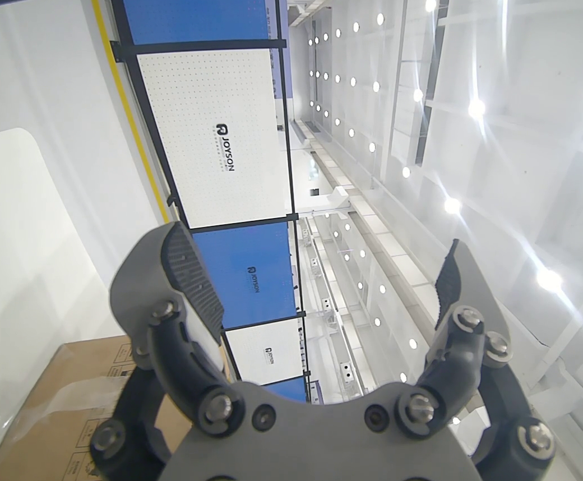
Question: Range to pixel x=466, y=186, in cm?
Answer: 728.1 cm

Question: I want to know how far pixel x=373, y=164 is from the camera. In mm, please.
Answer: 11549 mm

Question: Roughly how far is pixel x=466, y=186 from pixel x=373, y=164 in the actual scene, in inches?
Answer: 191.9 in

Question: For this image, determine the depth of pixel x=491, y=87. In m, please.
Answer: 5.799 m

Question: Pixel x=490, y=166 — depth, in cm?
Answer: 648.2 cm

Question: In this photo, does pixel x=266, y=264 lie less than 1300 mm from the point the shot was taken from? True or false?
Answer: False

